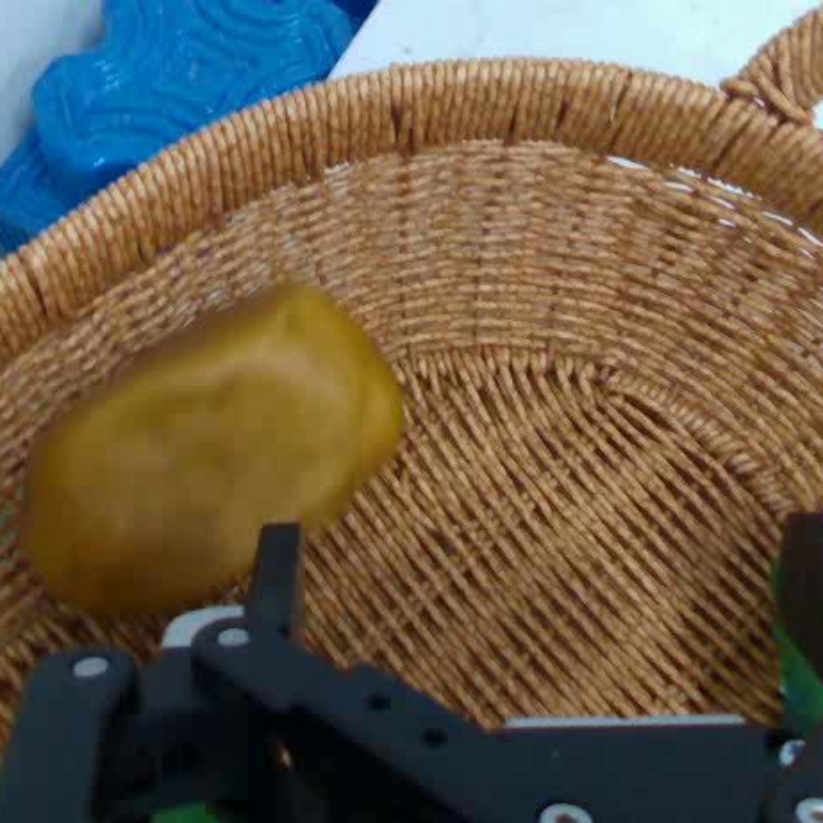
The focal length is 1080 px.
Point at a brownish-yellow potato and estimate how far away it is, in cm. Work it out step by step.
Pixel: (257, 418)
Endpoints: (34, 566), (376, 349)
Span in the image = sqrt((376 - 34)^2 + (566 - 349)^2) = 405 px
True span: about 9.5 cm
Depth = focal length * true span / span in the image = 1080 * 9.5 / 405 = 25.3 cm
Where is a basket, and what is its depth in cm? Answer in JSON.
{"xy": [641, 295], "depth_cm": 29.1}
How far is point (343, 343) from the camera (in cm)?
25.0
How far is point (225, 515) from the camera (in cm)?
23.4
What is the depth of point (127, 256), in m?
0.25
